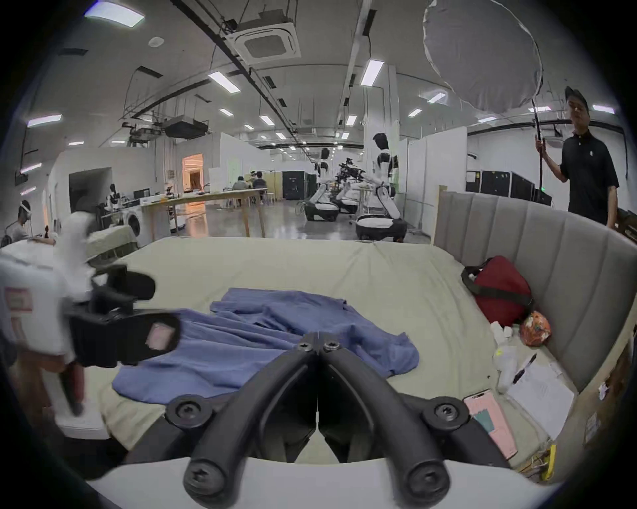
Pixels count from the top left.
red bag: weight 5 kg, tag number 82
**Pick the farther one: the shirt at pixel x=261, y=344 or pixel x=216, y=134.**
pixel x=216, y=134

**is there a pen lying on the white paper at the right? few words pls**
Yes, there is.

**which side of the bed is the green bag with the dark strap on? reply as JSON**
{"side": "right", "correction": "the bag is red, not green"}

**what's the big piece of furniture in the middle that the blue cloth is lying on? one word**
Bed

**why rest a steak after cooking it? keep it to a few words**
So the juices redistribute.

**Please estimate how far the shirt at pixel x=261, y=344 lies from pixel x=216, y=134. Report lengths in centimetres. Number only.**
793.1

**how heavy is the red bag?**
The red bag weighs 5 kg.

